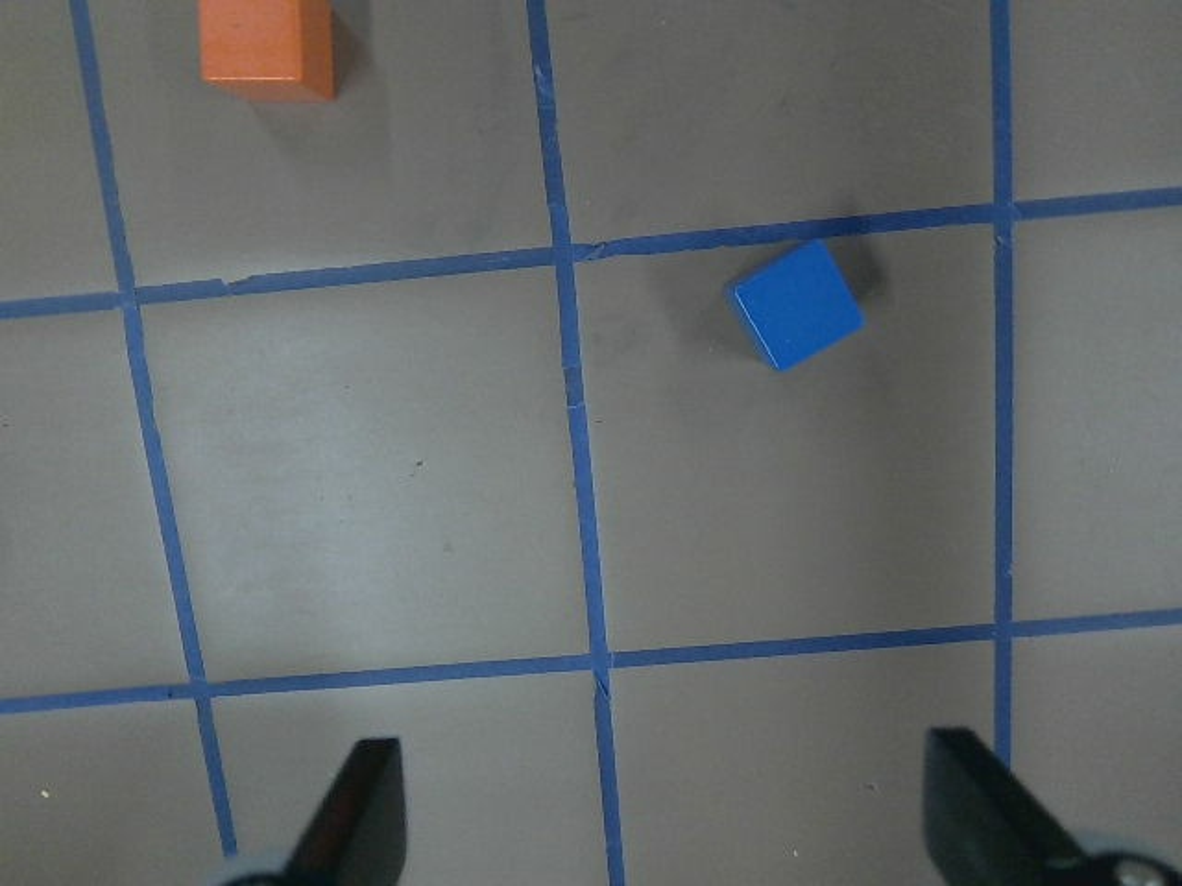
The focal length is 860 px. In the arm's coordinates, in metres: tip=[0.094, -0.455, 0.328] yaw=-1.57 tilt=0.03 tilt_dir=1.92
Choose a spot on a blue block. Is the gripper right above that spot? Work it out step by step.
Blue block: at (798, 309)
Going straight down, the gripper lands at: (635, 472)
Error right in the picture ≈ 0.082 m
Error up in the picture ≈ 0.089 m
Picture right, in the arm's axes = (cos(yaw), sin(yaw)) = (cos(-1.57), sin(-1.57)) = (0.001, -1.000)
Picture up, in the arm's axes = (-sin(yaw), cos(yaw)) = (1.000, 0.001)
Move = error right · picture right + error up · picture up = 0.082 · (0.001, -1.000) + 0.089 · (1.000, 0.001) = (0.089, -0.082) m
Goal = tip + move = (0.094, -0.455) + (0.089, -0.082) = (0.183, -0.537) m
Length of the move = √(0.089² + (-0.082)²) = 0.121 m
Lined up (within 0.02 m)? 0.121 ≥ 0.02, so no
